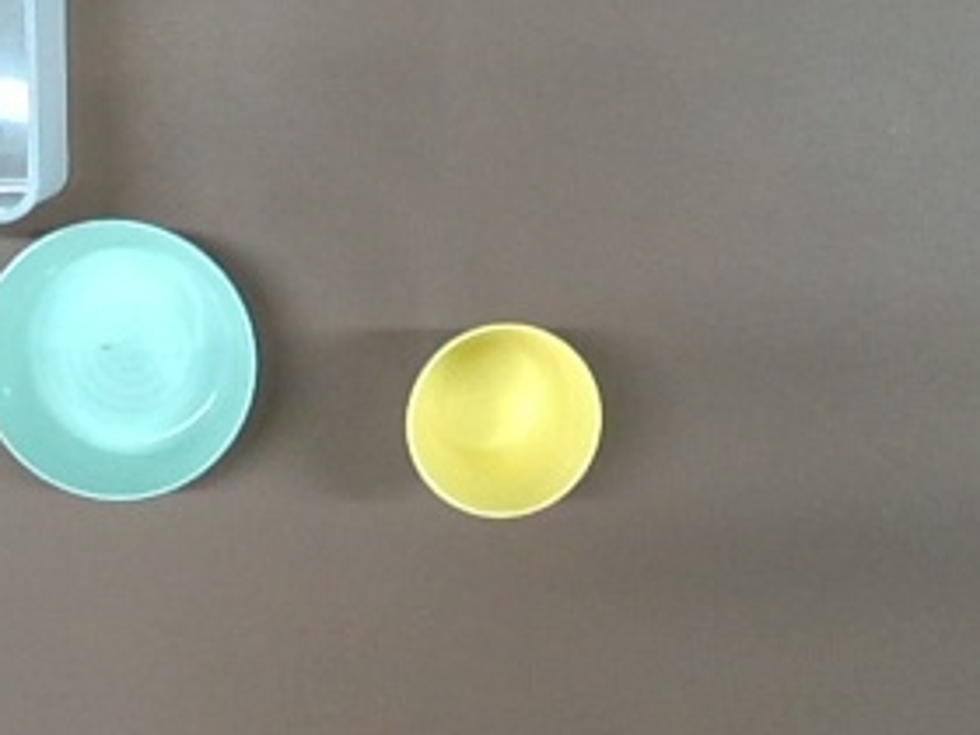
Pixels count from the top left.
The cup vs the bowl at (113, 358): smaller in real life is the cup.
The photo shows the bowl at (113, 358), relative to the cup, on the left.
